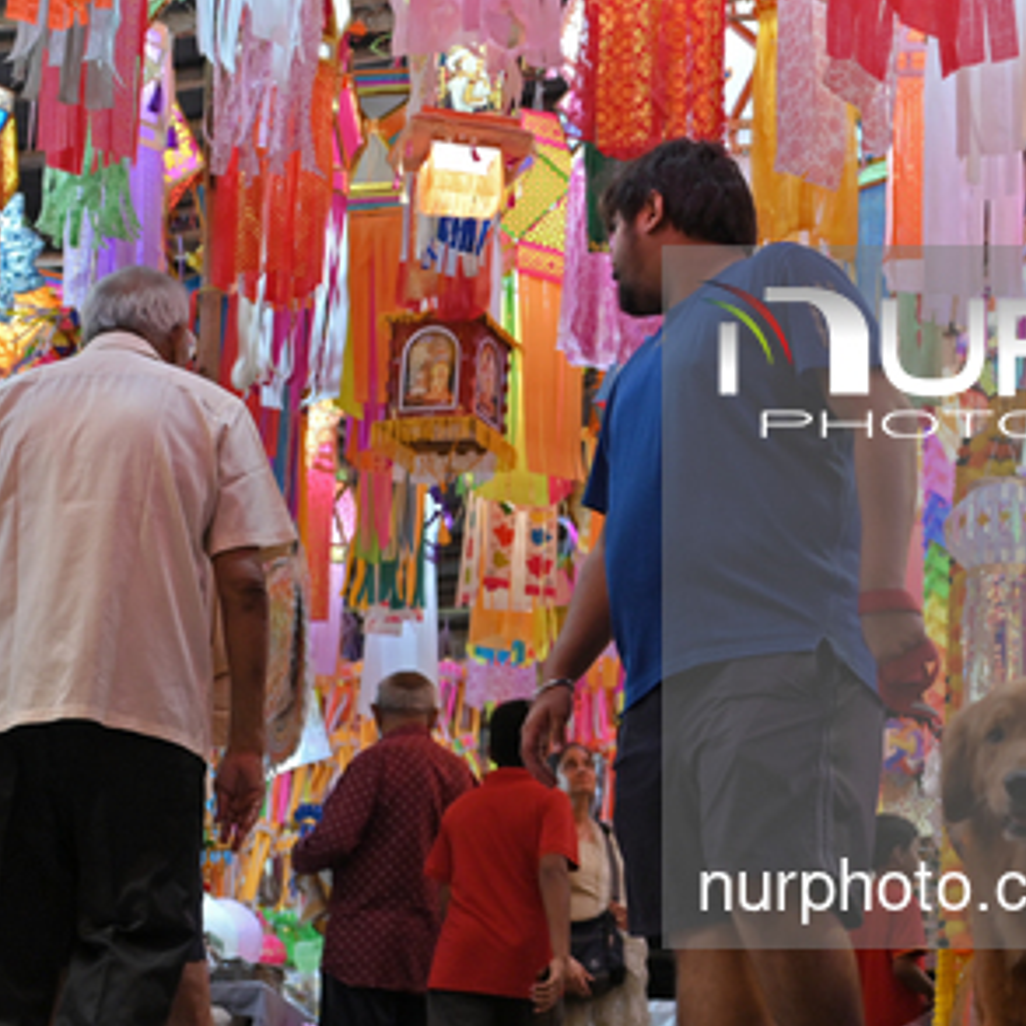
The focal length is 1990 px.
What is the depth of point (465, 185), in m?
6.316
